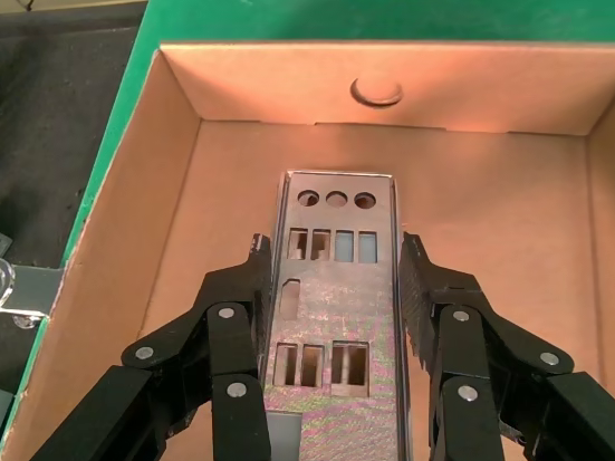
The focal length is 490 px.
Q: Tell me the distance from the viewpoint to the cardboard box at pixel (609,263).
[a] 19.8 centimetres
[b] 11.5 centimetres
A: a
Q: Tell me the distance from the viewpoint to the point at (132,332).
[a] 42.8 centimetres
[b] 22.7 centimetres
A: b
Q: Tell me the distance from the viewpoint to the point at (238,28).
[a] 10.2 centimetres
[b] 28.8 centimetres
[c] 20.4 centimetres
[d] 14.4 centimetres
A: b
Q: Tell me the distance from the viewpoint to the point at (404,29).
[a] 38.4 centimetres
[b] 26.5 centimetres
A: b
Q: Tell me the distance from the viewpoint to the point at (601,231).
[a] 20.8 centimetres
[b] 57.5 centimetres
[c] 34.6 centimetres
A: a
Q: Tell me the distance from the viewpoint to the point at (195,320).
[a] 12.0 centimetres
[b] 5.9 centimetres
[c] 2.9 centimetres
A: a
